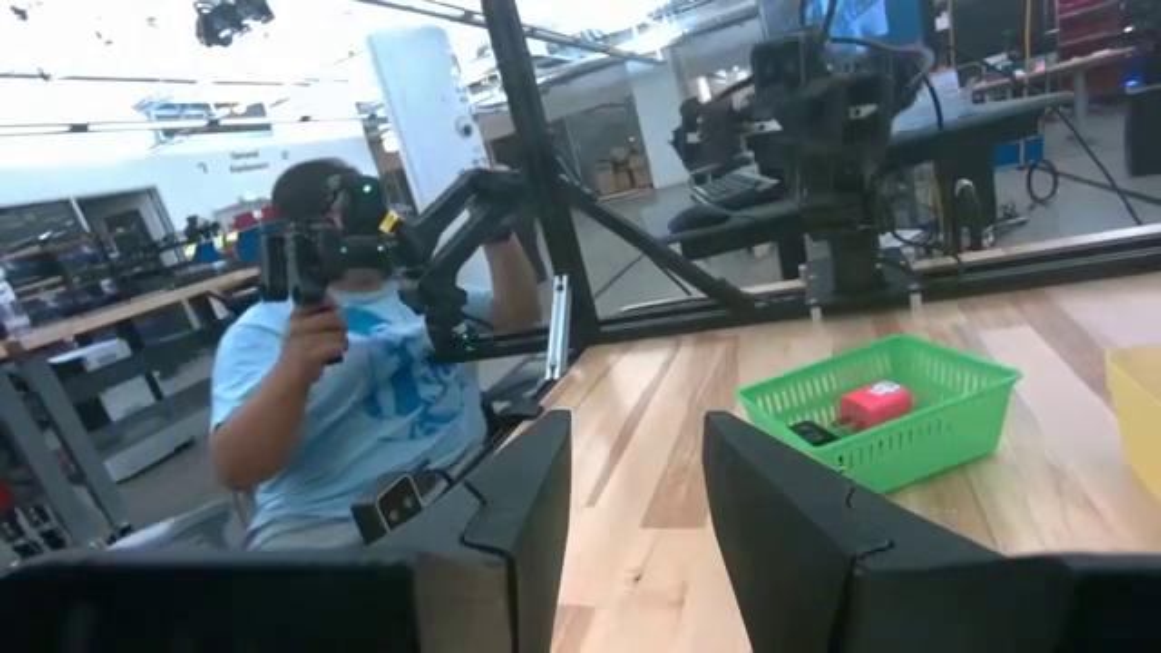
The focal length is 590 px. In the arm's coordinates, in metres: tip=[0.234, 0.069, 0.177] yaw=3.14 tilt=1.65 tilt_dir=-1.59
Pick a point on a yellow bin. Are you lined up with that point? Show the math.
Yellow bin: at (1131, 363)
Where the gripper would land if lowered vertically: below the picture
Gap right in the picture ≈ 0.293 m
Gap up in the picture ≈ 0.226 m
Picture right, in the arm's axes = (cos(yaw), sin(yaw)) = (cos(3.14), sin(3.14)) = (-1.000, 0.002)
Picture up, in the arm's axes = (-sin(yaw), cos(yaw)) = (-0.002, -1.000)
Move = gap right · picture right + gap up · picture up = 0.293 · (-1.000, 0.002) + 0.226 · (-0.002, -1.000) = (-0.293, -0.225) m
Goal = tip + move = (0.234, 0.069) + (-0.293, -0.225) = (-0.059, -0.156) m
Length of the move = √((-0.293)² + (-0.225)²) = 0.369 m
Lined up (within 0.02 m)? 0.369 ≥ 0.02, so no
